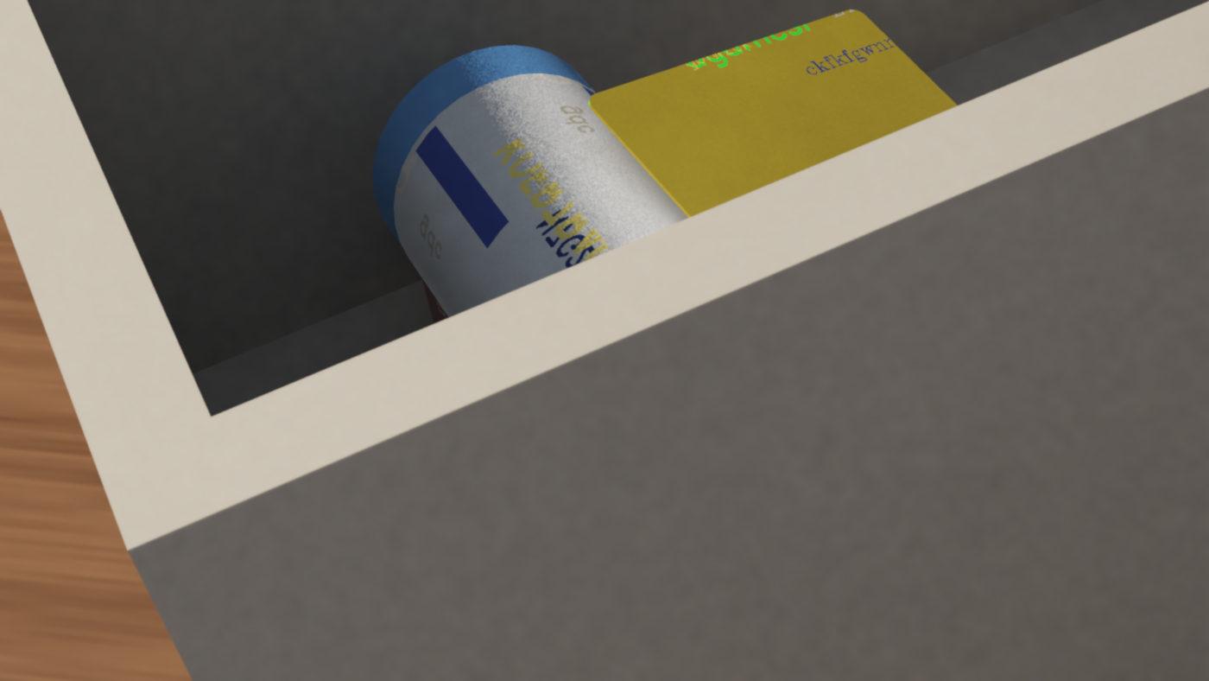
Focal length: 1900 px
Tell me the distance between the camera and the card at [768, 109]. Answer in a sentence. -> In camera coordinates, the card at [768, 109] has a depth of 42.8 centimeters.
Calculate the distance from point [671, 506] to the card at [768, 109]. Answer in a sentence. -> Measured in 3D, the distance from point [671, 506] to the card at [768, 109] is 19.9 centimeters.
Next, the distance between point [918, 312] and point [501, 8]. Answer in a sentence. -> Point [918, 312] and point [501, 8] sit about 27.5 centimeters from each other.
